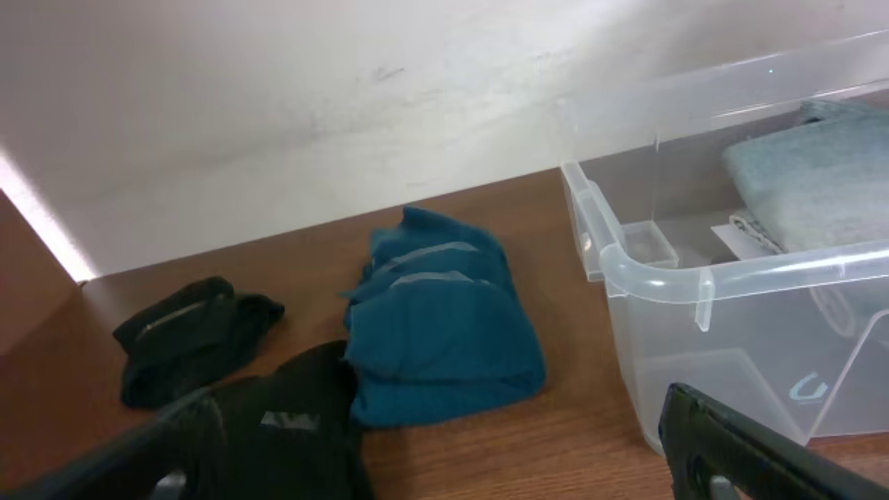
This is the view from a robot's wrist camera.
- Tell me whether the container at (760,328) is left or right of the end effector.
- That's right.
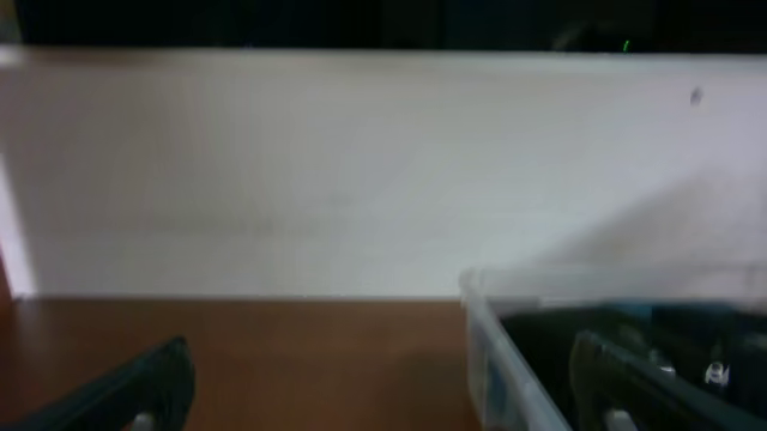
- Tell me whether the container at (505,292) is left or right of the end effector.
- That's right.
